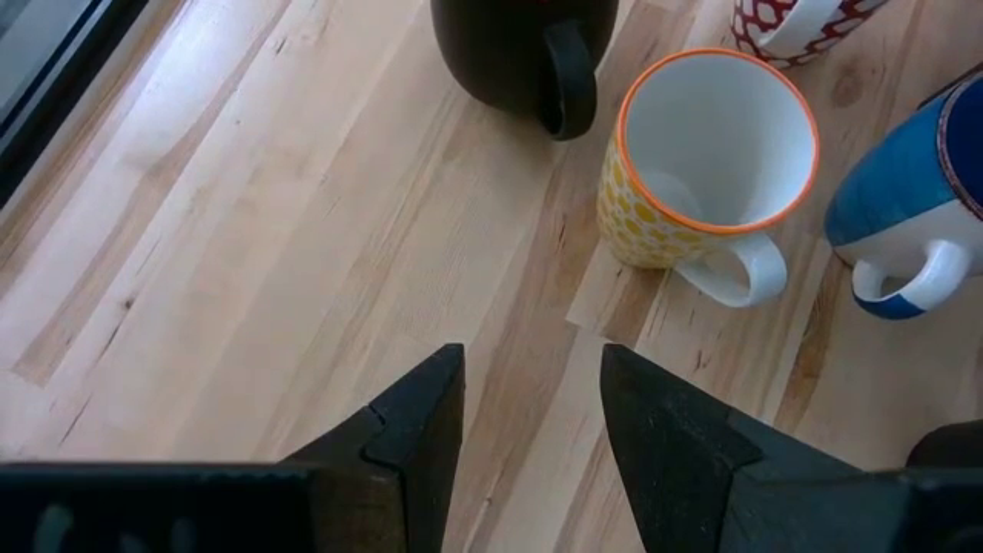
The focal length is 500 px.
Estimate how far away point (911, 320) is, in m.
0.29
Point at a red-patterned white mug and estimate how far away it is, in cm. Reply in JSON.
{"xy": [787, 29], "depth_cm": 25.9}
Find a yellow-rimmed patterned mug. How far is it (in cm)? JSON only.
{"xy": [711, 160], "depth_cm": 27.2}
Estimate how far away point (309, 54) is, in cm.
34.2
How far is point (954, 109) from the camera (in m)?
0.21
